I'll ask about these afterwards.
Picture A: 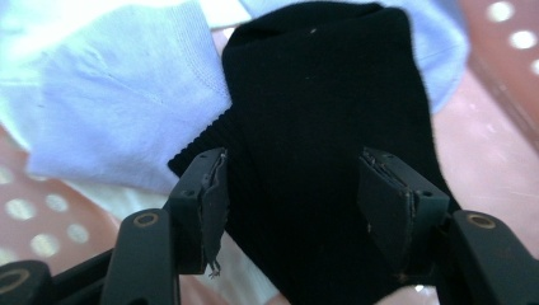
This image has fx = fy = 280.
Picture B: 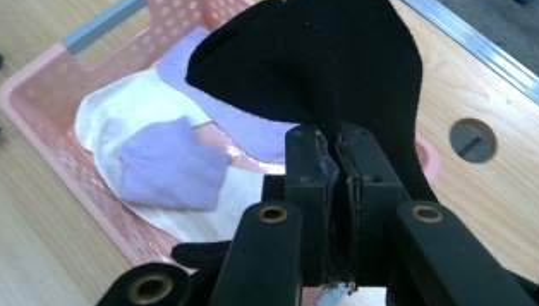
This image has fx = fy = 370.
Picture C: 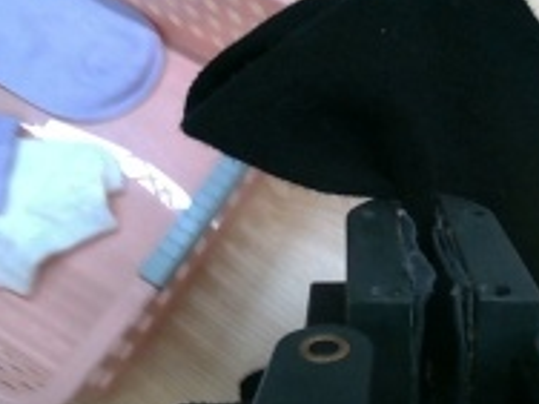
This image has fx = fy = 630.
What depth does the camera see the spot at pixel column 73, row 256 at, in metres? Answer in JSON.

{"result_m": 0.345}

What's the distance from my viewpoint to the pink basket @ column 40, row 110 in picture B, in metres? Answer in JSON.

{"result_m": 0.337}

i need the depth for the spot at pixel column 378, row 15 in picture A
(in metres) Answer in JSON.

{"result_m": 0.105}

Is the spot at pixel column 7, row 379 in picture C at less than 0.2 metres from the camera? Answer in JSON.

{"result": false}

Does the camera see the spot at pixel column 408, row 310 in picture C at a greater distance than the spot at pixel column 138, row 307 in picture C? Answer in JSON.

{"result": false}

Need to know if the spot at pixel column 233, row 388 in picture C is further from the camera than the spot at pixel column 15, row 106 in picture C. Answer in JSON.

{"result": false}

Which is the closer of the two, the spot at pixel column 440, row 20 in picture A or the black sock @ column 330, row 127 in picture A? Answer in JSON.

{"result": "black sock @ column 330, row 127 in picture A"}

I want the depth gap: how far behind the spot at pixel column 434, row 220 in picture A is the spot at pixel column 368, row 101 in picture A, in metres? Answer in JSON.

{"result_m": 0.036}

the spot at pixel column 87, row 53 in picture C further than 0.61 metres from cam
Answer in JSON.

{"result": false}

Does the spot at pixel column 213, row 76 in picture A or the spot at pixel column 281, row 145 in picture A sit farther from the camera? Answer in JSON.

{"result": "spot at pixel column 213, row 76 in picture A"}

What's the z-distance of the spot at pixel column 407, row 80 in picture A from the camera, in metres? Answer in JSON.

{"result_m": 0.110}

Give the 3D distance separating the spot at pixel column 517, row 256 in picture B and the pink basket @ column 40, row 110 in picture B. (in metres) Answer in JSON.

{"result_m": 0.448}

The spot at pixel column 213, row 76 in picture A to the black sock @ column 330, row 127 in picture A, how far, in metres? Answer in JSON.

{"result_m": 0.057}

